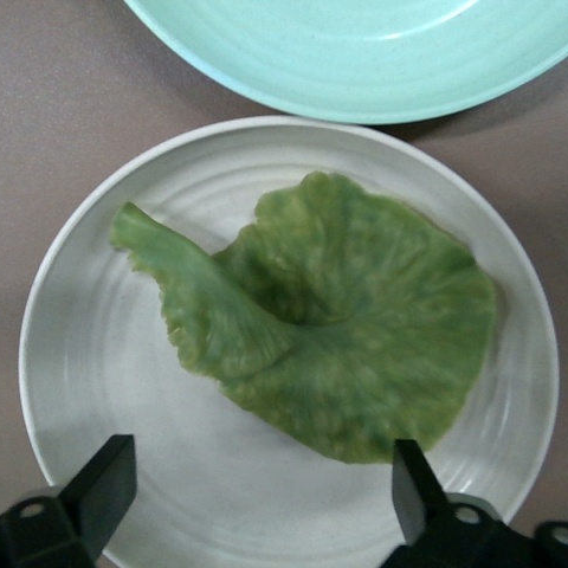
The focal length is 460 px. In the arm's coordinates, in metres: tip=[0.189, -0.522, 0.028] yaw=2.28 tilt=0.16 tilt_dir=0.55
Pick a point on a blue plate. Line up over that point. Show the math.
Blue plate: pixel (365, 62)
Going straight down, the gripper lands at: (269, 430)
Gap right in the image ~ 0.036 m
Gap up in the image ~ 0.135 m
Image right, in the arm's axes = (cos(yaw), sin(yaw)) = (cos(2.28), sin(2.28)) = (-0.651, 0.759)
Image up, in the arm's axes = (-sin(yaw), cos(yaw)) = (-0.759, -0.651)
Move = gap right * image right + gap up * image up = 0.036 * (-0.651, 0.759) + 0.135 * (-0.759, -0.651) = (-0.126, -0.061) m
Goal = tip + move = (0.189, -0.522) + (-0.126, -0.061) = (0.063, -0.583) m
Length of the move = sqrt((-0.126)**2 + (-0.061)**2) = 0.140 m
Lined up before the move (within 0.02 m)? 0.140 >= 0.02, so no
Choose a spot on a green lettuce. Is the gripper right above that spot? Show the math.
Green lettuce: pixel (341, 320)
Going straight down, the gripper lands at: (269, 430)
Gap right in the image ~ 0.028 m
Gap up in the image ~ 0.046 m
Image right, in the arm's axes = (cos(yaw), sin(yaw)) = (cos(2.28), sin(2.28)) = (-0.651, 0.759)
Image up, in the arm's axes = (-sin(yaw), cos(yaw)) = (-0.759, -0.651)
Move = gap right * image right + gap up * image up = 0.028 * (-0.651, 0.759) + 0.046 * (-0.759, -0.651) = (-0.053, -0.009) m
Goal = tip + move = (0.189, -0.522) + (-0.053, -0.009) = (0.136, -0.531) m
Length of the move = sqrt((-0.053)**2 + (-0.009)**2) = 0.054 m
Lined up (within 0.02 m)? 0.054 >= 0.02, so no
